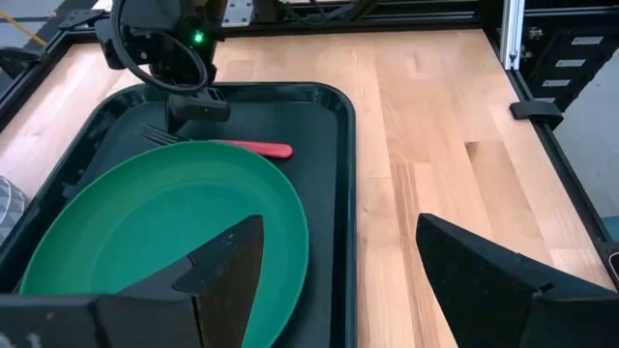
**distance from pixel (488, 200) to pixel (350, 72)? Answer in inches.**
10.4 in.

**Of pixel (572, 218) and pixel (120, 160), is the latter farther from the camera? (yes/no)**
Yes.

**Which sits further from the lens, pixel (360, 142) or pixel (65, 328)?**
Pixel (360, 142).

